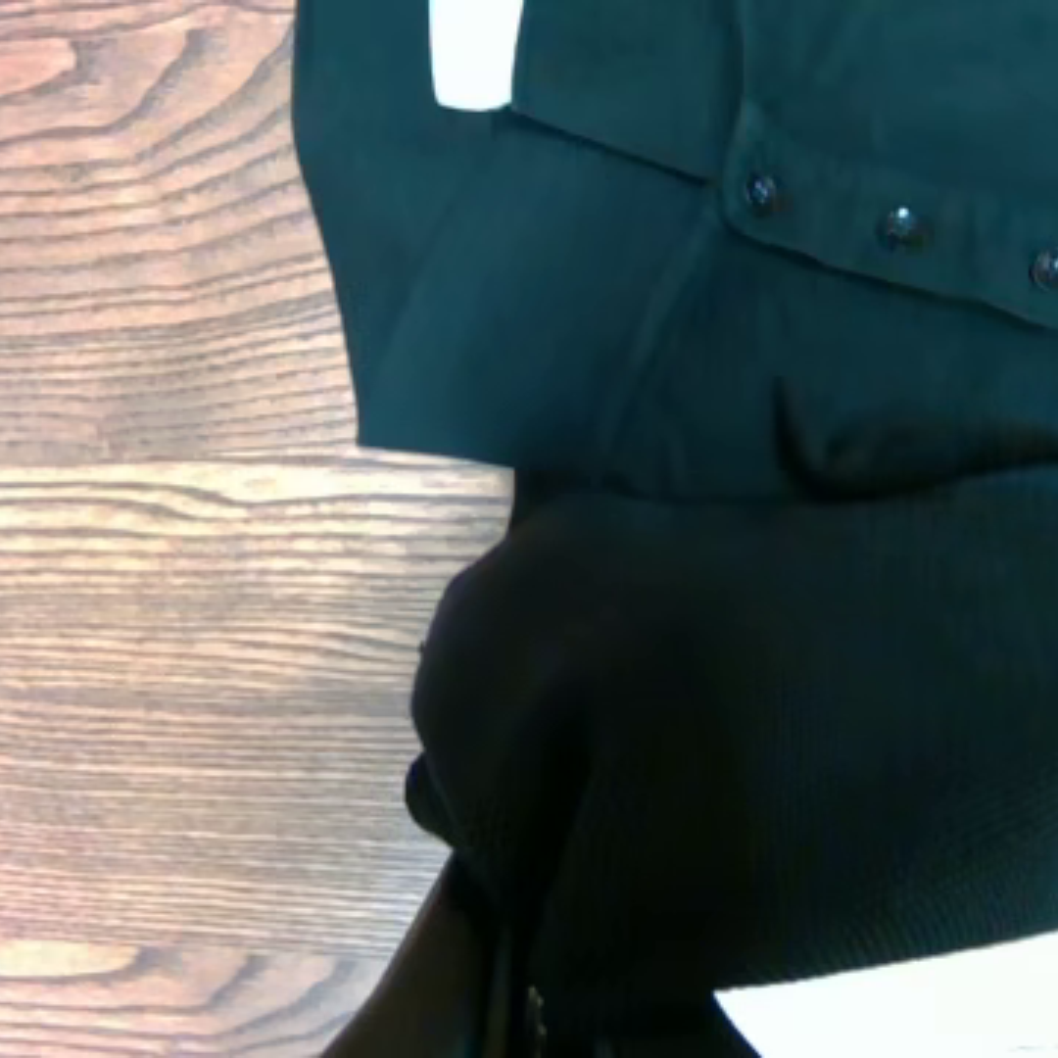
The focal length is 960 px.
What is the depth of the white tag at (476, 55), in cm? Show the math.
Real span ≈ 2.2 cm
Endpoints: (433, 55), (515, 55)
Span in pixels = 515 − 433 = 82 px
Distance from the camera = focal length × real span / span in pixels = 960 × 2.2 / 82 = 25.8 cm
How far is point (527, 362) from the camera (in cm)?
25.8
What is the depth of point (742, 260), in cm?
24.7
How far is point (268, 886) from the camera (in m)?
0.307
